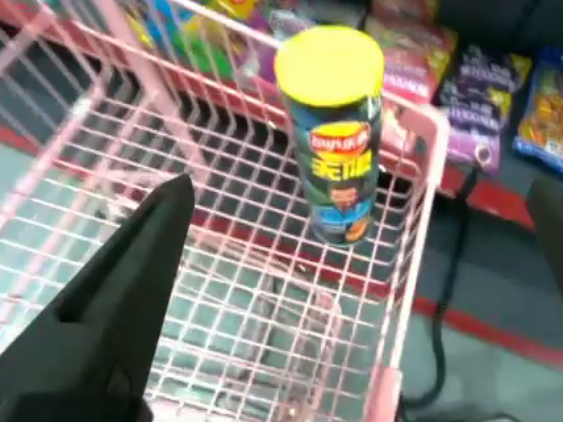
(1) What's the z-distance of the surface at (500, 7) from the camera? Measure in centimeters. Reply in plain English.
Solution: 64.1 centimeters or so.
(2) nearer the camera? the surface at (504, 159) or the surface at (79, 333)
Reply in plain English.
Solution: It's the surface at (79, 333).
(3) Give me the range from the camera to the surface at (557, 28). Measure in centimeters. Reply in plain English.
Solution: Maybe 63.0 centimeters.
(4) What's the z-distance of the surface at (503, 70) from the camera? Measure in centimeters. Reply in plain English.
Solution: 65.1 centimeters from the camera.
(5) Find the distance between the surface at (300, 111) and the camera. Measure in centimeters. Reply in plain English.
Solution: The depth is 26.3 centimeters.
